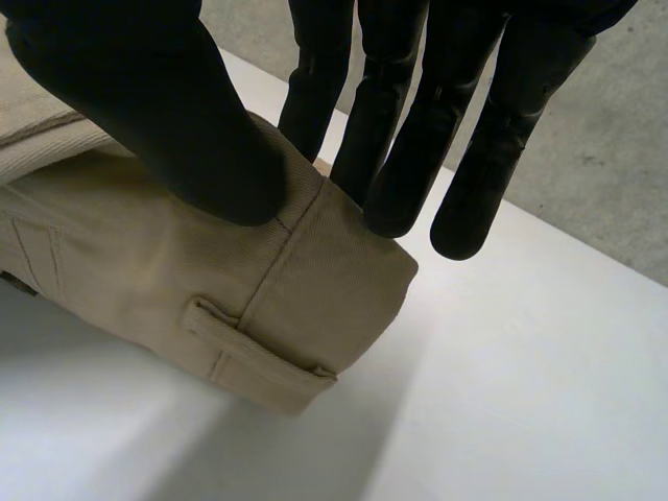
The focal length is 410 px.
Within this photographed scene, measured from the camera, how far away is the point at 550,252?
53.1cm

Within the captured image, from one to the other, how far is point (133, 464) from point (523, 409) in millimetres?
233

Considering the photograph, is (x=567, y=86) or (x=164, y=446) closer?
(x=164, y=446)

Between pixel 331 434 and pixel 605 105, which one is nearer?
pixel 331 434

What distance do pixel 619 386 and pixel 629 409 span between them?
23 millimetres

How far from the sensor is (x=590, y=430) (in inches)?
10.91

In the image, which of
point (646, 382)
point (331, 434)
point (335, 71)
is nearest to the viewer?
point (335, 71)

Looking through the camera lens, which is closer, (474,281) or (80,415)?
(80,415)

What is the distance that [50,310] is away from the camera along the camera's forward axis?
7.63 inches

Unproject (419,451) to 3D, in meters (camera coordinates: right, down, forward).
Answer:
(0.047, 0.108, 0.215)

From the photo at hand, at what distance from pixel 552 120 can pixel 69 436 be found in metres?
0.653

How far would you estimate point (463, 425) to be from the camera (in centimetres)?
24.0

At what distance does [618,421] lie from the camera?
0.297 m

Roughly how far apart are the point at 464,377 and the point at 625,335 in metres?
0.253

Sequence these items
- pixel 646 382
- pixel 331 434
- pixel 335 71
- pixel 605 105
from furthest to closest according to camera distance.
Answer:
1. pixel 605 105
2. pixel 646 382
3. pixel 331 434
4. pixel 335 71

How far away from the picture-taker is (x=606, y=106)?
0.554 meters

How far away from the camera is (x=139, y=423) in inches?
6.67

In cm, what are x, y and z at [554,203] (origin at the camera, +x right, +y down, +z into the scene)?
(34.3, -6.7, 62.5)

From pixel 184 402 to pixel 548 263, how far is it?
456 mm

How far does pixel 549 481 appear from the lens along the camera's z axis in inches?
9.14

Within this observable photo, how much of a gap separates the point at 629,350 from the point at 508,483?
0.842ft

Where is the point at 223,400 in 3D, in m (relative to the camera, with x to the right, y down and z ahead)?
(-0.050, 0.072, 0.192)

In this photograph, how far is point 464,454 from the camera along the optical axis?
0.225 meters
